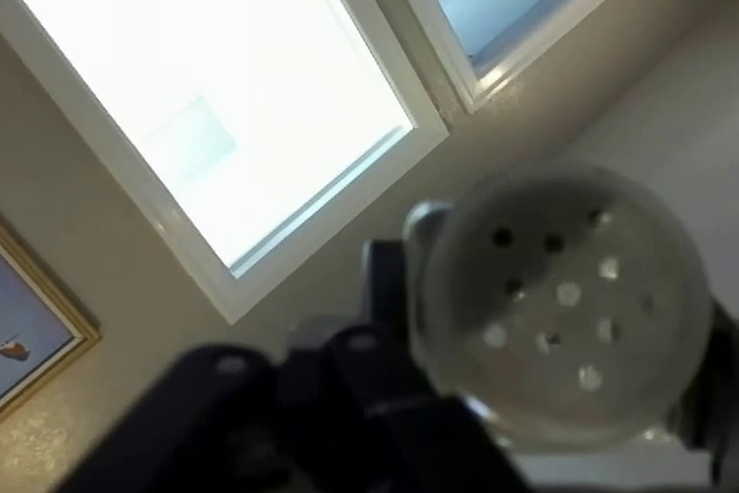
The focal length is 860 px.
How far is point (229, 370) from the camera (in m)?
0.114
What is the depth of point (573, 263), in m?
0.136
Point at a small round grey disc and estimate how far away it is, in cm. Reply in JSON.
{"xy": [563, 319], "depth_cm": 13.5}
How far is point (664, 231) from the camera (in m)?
0.137
